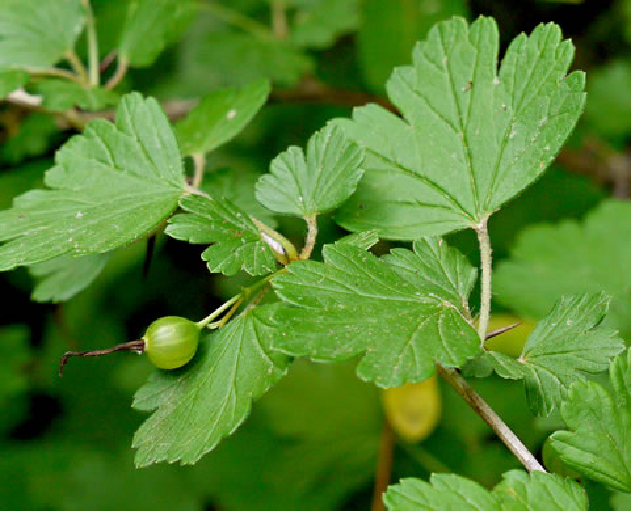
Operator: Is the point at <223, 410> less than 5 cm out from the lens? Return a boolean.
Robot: False
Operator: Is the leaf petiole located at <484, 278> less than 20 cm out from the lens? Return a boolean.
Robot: True
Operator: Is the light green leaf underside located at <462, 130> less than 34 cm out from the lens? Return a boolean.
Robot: True
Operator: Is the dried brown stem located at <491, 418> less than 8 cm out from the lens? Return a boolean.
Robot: False
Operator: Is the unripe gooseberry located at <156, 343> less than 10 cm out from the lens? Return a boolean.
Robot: False
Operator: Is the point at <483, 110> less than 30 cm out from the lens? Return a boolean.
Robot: True
